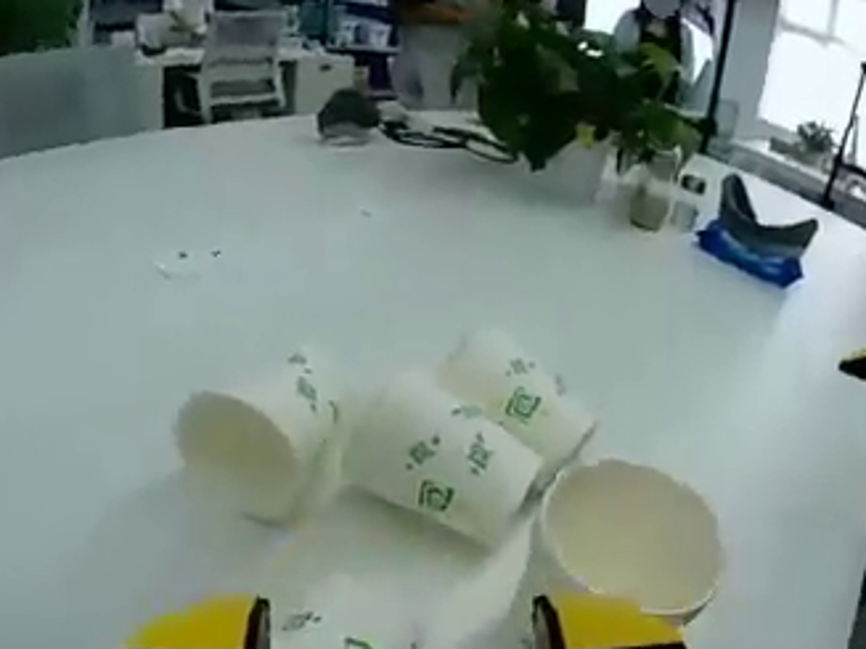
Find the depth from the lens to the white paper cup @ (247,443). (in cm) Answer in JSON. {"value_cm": 25.0}
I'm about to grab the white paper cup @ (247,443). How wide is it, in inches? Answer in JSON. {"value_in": 2.4}
